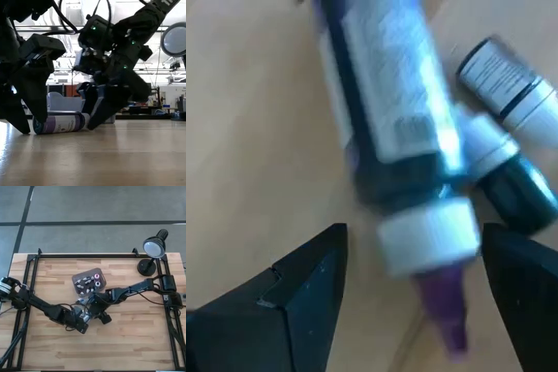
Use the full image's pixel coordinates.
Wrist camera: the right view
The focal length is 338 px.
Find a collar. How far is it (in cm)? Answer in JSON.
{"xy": [424, 227], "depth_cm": 8.2}
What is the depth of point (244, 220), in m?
0.111
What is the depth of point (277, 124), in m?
0.118
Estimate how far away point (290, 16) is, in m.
0.128
